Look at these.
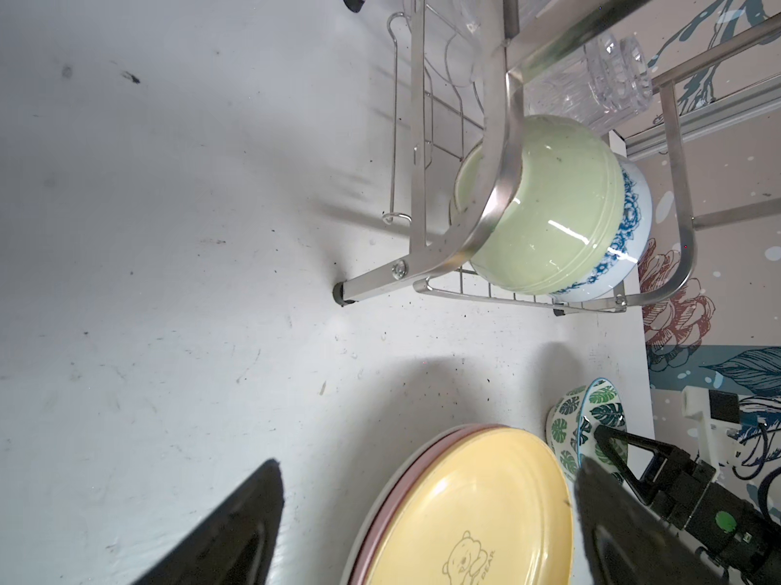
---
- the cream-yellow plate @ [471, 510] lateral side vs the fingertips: Right.
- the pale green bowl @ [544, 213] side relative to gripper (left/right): Right.
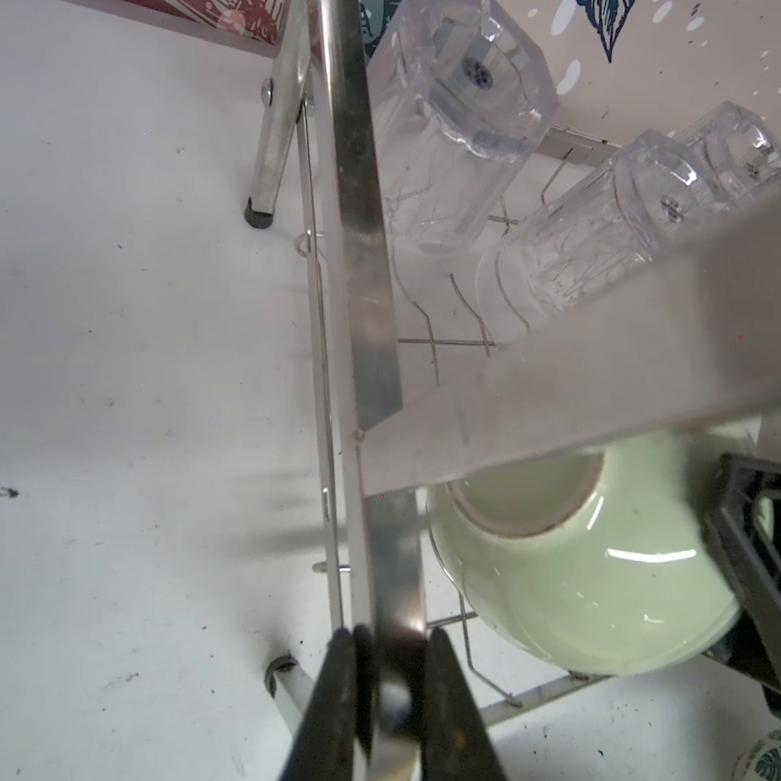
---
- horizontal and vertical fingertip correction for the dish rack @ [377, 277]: Left 1 mm, up 63 mm.
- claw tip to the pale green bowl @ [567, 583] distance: 58 mm.
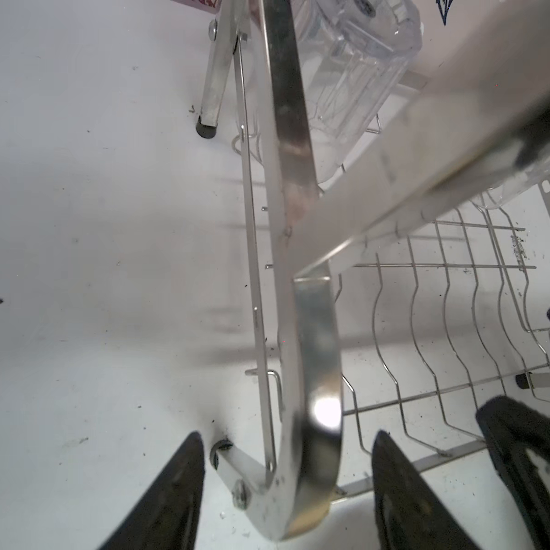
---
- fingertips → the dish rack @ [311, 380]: 35 mm.
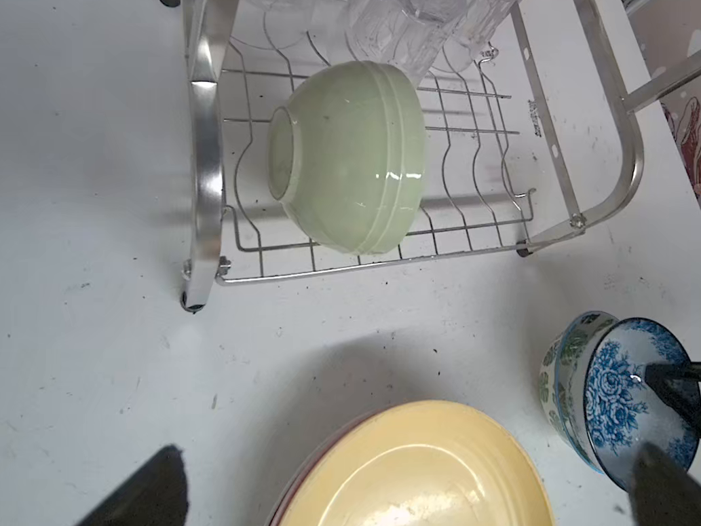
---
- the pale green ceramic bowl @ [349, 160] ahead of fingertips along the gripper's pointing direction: 162 mm.
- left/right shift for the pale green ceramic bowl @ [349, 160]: Left 27 mm.
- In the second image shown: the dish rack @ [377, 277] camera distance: 105 mm.
